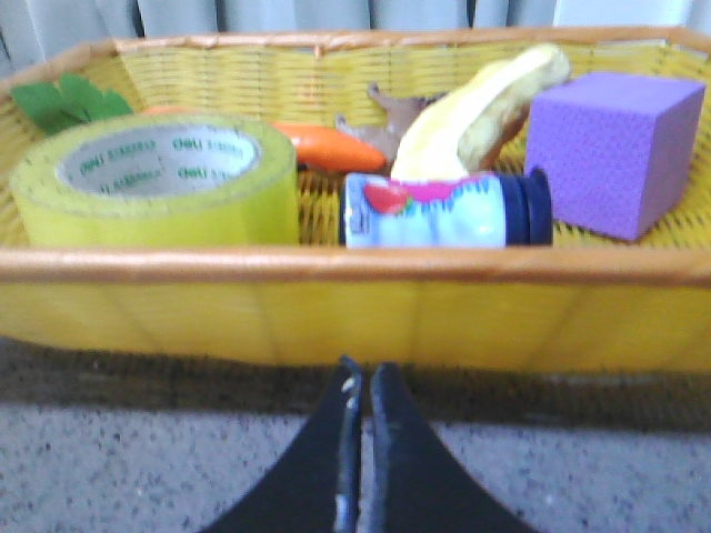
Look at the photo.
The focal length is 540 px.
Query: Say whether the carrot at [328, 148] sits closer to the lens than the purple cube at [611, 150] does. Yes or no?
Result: No
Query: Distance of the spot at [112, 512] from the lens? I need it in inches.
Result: Around 6.2in.
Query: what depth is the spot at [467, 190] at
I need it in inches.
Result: About 8.3in from the camera.
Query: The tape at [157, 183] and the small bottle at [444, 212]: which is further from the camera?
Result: That would be the tape.
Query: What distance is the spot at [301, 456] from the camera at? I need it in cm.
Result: 7.9cm.
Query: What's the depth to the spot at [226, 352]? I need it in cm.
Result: Depth: 18.5cm.
